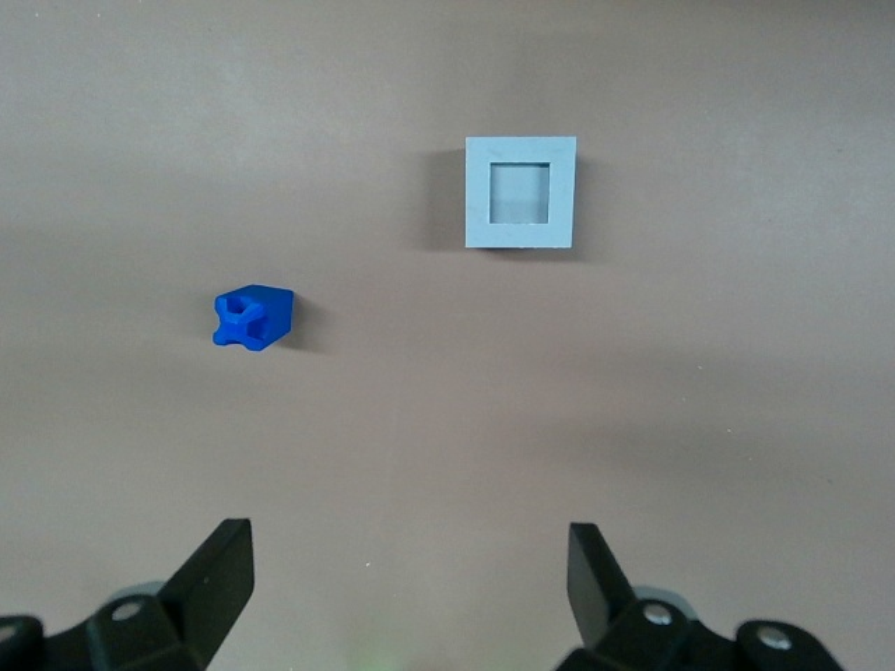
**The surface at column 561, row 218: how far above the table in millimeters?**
74 millimeters

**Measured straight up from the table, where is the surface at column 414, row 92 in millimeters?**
0 millimeters

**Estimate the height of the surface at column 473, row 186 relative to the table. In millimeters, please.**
79 millimeters

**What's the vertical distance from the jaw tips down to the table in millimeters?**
404 millimeters

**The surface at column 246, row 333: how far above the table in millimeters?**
79 millimeters

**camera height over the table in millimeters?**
544 millimeters

